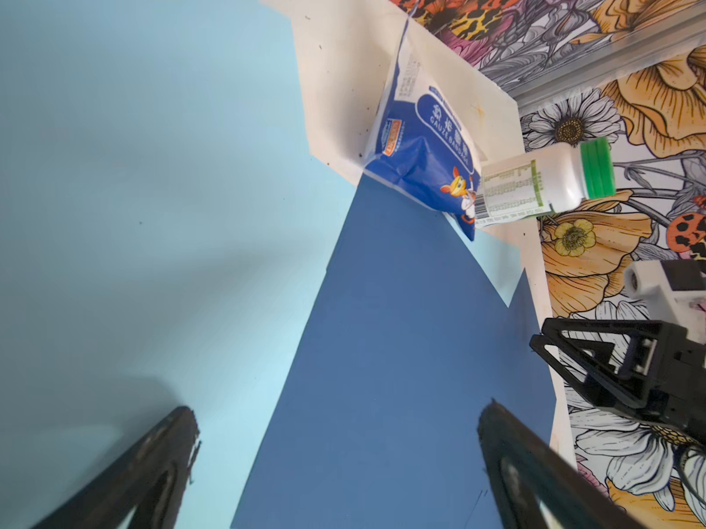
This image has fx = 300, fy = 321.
- depth from camera for the spot at column 570, row 204
A) 46.3 cm
B) 95.5 cm
C) 22.5 cm
D) 196.8 cm
- C
- How much farther into the scene does the spot at column 599, row 39 lie than the spot at column 365, row 58?
A) 22.0 cm
B) 51.3 cm
C) 14.4 cm
D) 33.6 cm
- A
- Find the depth of the spot at column 74, row 435.
A) 7.7 cm
B) 4.4 cm
C) 2.5 cm
D) 1.5 cm
- A
- What depth would a depth sensor at the camera report for the spot at column 313, row 177?
A) 14.8 cm
B) 112.3 cm
C) 29.1 cm
D) 57.1 cm
- A
- How do the spot at column 31, row 304 and the spot at column 665, row 442 compare, which is closer to the camera?
A) the spot at column 665, row 442
B) the spot at column 31, row 304
- B
- Length of the straight line joining the spot at column 665, row 442 and the spot at column 74, row 435?
A) 135.4 cm
B) 75.4 cm
- B
- How far apart are the spot at column 31, row 304 and the spot at column 365, row 58 in real space, point to point?
A) 20.1 cm
B) 34.6 cm
- A
